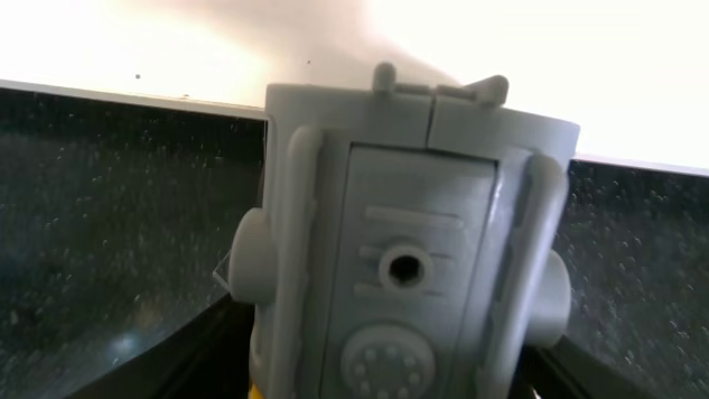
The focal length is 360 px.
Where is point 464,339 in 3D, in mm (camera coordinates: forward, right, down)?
(66, 20, 25)

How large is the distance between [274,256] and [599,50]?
0.196 metres

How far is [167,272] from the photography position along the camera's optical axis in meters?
0.185

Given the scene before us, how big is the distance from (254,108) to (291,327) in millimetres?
144

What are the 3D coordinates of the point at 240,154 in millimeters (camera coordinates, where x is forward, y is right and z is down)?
(187, -59, -24)

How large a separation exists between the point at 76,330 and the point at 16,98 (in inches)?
5.09

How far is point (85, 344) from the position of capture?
184 mm

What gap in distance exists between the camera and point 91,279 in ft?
0.613

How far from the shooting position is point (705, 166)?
175 mm

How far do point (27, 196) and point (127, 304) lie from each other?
80 mm

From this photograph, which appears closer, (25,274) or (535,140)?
(535,140)

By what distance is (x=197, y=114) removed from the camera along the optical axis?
0.188 m

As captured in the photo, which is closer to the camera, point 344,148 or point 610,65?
point 344,148

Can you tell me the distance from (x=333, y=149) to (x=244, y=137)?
0.457 feet

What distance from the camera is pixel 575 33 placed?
181 mm

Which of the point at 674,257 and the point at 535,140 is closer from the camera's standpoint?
the point at 535,140

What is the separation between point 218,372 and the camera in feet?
0.237

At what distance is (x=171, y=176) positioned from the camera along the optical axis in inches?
7.39

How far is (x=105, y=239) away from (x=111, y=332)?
48 mm

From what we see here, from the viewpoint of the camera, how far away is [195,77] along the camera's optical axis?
0.187 m

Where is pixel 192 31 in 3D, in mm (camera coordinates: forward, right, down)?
(187, -85, -88)
